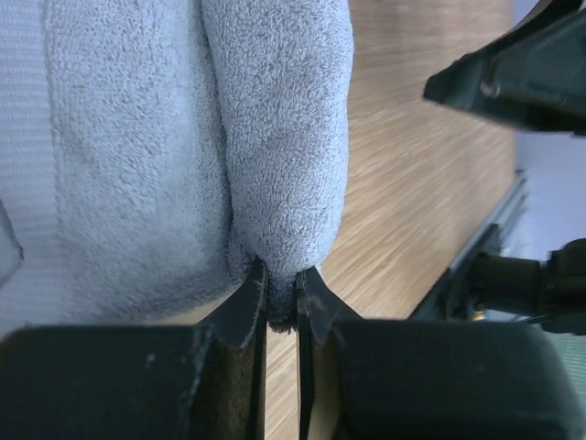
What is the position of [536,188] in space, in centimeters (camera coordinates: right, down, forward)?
(42.4, -5.9, 62.2)

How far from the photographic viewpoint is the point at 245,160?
0.419 ft

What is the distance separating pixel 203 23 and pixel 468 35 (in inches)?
14.25

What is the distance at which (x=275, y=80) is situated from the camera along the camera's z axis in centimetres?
12.4

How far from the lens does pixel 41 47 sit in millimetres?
100

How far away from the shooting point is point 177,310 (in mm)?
134

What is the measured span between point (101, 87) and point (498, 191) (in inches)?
20.65

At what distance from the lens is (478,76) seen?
0.694ft

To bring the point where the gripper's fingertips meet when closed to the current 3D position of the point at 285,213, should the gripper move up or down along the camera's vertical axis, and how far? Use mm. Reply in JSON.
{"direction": "up", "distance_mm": 21}

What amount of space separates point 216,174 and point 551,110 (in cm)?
20.3

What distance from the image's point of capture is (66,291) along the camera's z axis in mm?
108

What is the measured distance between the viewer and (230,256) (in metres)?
0.141

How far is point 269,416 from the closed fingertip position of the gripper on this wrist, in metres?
0.095

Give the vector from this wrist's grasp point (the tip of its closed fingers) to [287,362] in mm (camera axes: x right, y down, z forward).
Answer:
(0, 59, 48)

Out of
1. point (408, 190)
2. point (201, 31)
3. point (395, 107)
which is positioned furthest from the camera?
point (408, 190)

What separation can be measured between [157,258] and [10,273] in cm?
4.0

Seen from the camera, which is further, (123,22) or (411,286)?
(411,286)

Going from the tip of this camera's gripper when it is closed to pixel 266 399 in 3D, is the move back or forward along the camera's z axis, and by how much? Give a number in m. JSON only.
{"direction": "forward", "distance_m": 0.038}

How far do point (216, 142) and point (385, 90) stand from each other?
17.1 cm

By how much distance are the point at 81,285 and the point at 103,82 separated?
63 millimetres

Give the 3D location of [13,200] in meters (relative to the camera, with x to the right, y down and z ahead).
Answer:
(-0.078, -0.006, 0.099)

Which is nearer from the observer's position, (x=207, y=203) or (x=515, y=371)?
(x=515, y=371)

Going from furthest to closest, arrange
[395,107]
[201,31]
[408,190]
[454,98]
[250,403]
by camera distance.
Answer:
[408,190] > [395,107] > [454,98] > [201,31] > [250,403]

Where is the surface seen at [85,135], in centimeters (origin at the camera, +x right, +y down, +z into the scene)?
(-6.3, -2.6, 10.7)

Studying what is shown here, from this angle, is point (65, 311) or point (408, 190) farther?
point (408, 190)

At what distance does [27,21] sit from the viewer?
0.324 feet

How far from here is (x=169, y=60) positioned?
12.0cm
